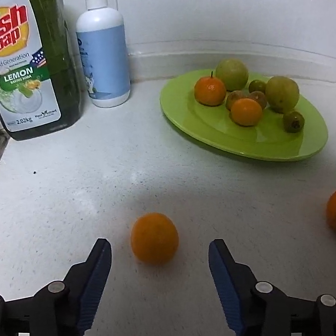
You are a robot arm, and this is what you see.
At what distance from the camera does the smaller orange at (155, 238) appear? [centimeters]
roughly 13.8 centimeters

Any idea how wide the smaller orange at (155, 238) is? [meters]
roughly 0.032 meters

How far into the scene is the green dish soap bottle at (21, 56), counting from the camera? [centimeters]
roughly 17.8 centimeters

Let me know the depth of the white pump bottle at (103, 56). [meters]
roughly 0.236 meters

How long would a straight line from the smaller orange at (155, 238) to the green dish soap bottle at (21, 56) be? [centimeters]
roughly 22.3 centimeters

